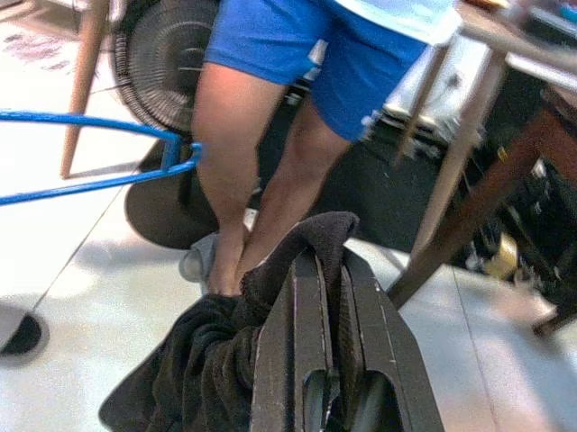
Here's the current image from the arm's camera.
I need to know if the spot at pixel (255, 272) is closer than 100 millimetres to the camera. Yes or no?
No
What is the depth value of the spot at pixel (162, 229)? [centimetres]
96.8 centimetres
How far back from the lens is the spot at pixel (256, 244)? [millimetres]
832 millimetres
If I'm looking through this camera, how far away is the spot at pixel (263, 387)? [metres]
0.066 metres
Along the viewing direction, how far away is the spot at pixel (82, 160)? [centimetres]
107.0 centimetres
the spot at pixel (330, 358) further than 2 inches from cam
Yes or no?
Yes
